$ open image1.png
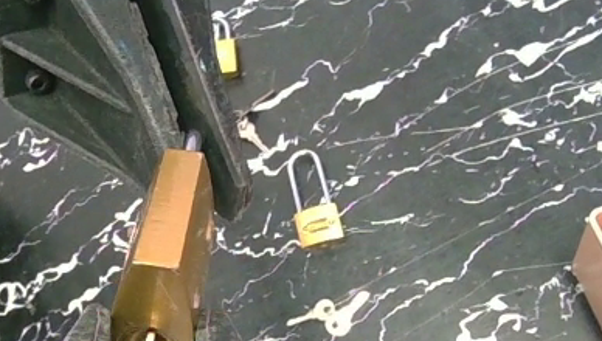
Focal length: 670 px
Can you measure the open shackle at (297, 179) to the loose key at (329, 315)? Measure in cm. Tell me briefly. Best guess: 10.3 centimeters.
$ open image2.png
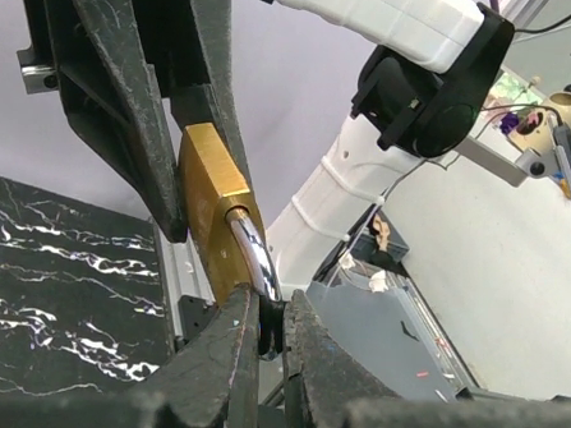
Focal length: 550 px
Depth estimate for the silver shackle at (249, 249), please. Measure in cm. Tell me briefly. 14.3 centimeters or so.
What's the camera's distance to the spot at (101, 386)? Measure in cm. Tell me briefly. Somewhere near 53.3 centimeters.
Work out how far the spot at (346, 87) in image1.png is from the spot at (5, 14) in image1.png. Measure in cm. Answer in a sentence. They're about 34.9 centimeters apart.
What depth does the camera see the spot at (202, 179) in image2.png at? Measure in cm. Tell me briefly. Maybe 16.1 centimeters.
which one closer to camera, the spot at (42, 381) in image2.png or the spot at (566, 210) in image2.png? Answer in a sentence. The closer one is the spot at (42, 381) in image2.png.
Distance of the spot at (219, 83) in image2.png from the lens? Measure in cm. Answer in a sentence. The camera is 18.2 centimeters from the spot at (219, 83) in image2.png.
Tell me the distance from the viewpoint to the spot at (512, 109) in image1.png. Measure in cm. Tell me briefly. About 47.5 centimeters from the camera.
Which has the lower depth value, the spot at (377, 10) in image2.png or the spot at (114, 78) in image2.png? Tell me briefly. The spot at (114, 78) in image2.png, it seems.
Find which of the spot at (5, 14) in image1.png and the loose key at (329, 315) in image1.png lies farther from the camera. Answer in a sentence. It's the loose key at (329, 315) in image1.png.
